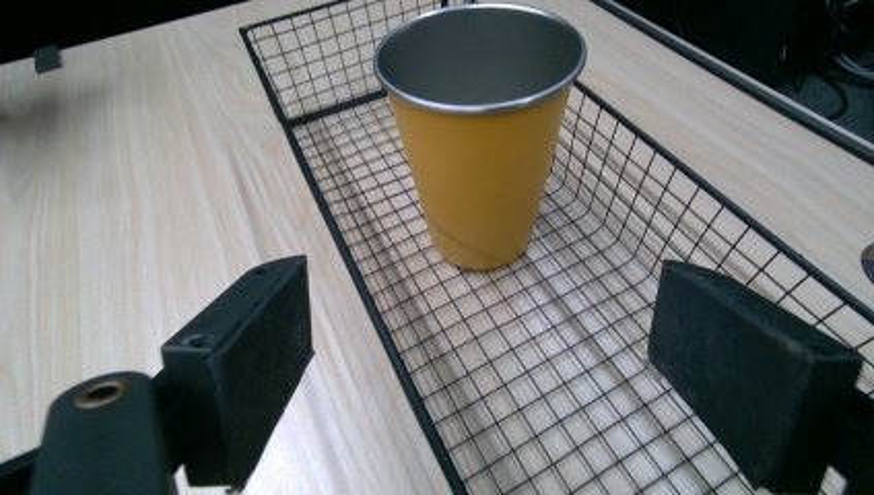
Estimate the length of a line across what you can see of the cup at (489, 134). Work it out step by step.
Actual span: about 7.1 cm
Edges: (390, 104), (551, 154)
Span in pixels = sqrt((551 - 390)^2 + (154 - 104)^2) = 169 px
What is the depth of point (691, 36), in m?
1.406
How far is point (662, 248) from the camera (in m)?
0.241
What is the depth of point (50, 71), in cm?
41.2
